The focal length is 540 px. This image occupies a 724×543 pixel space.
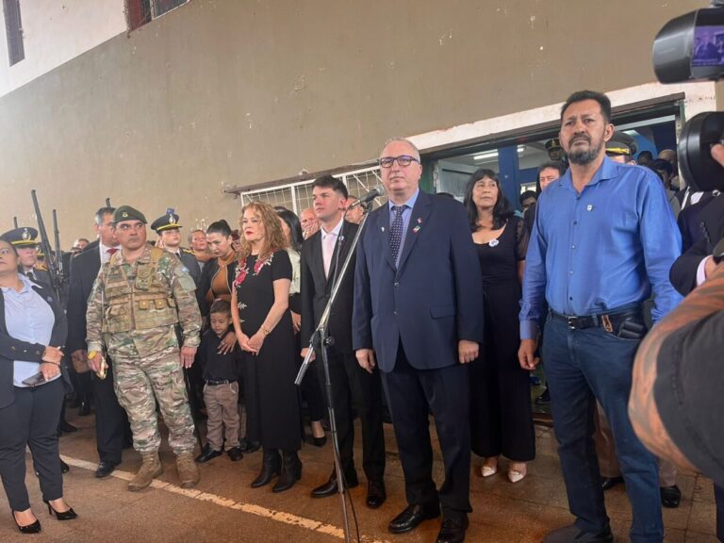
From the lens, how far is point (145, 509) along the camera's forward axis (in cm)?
319

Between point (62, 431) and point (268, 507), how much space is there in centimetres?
289

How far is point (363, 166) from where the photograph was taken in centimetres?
621

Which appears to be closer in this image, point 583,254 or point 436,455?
point 583,254

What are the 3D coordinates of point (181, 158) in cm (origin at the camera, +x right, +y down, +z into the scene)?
(-280, -175, 830)

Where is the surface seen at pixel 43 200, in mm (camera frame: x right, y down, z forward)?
(-6359, -1423, 10703)

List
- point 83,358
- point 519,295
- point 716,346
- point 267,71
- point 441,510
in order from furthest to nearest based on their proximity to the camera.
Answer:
1. point 267,71
2. point 83,358
3. point 519,295
4. point 441,510
5. point 716,346

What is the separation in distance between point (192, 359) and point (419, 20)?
417 cm

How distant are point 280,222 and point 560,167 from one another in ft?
6.36

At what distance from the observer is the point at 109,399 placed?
396 cm

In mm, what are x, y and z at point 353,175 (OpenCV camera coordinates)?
(-95, -1133, 6340)

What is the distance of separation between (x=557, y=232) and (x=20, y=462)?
310 cm

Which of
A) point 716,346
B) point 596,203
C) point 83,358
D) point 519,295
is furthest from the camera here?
point 83,358

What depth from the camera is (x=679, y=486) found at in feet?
9.23

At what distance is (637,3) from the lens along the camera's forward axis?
4.27 metres

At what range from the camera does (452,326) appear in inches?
98.7

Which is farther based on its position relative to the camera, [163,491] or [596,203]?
[163,491]

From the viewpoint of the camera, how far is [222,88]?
768cm

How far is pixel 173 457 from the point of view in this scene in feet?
13.1

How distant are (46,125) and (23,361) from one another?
9217mm

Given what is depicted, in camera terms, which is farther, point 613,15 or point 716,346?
point 613,15

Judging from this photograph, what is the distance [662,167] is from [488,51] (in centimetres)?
196

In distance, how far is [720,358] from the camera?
0.57 metres
